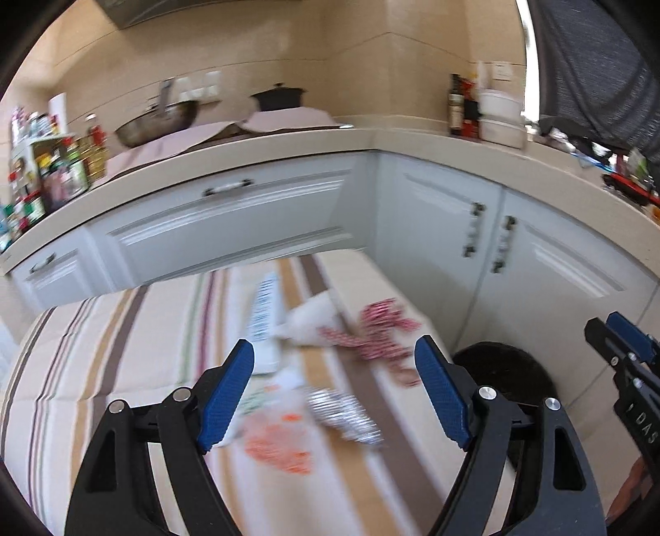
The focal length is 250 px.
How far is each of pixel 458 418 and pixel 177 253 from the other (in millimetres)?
663

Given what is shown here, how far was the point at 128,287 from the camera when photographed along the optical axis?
0.521 m

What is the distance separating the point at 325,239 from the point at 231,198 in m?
0.305

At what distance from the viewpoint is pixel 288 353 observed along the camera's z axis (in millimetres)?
242

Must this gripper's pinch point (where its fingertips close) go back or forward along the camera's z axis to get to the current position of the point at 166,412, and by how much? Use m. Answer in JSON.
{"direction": "back", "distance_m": 0.073}

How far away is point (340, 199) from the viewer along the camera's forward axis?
27.56 inches

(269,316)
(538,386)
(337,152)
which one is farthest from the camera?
(337,152)

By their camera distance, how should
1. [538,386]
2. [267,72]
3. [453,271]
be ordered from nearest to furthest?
[538,386]
[453,271]
[267,72]

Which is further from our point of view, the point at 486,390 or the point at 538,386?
the point at 538,386

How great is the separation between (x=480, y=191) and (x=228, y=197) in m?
0.559

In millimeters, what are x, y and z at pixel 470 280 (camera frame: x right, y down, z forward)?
(309, 7, 516)

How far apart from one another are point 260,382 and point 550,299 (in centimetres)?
47.9

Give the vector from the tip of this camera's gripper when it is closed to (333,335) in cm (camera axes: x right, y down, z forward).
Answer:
(0.0, 2.2, 10.9)

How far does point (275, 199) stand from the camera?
2.013ft

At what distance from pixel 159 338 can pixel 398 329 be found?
286mm

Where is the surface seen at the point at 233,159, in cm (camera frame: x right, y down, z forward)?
(-22.6, -26.7, 49.7)

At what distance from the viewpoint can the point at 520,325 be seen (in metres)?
0.407

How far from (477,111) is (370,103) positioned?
15.52 inches

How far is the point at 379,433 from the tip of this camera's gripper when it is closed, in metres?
0.102

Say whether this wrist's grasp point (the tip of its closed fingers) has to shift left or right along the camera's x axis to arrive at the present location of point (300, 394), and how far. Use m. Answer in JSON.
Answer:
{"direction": "left", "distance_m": 0.029}

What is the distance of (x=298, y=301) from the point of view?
0.309m

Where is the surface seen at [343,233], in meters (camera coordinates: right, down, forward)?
(0.031, -0.133, 0.771)

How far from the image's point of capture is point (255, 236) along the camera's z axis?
638mm

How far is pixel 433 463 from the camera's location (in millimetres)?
141

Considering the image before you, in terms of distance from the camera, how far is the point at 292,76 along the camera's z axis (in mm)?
872

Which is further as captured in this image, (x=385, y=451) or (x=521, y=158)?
(x=521, y=158)

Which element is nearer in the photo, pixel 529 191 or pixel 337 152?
pixel 529 191
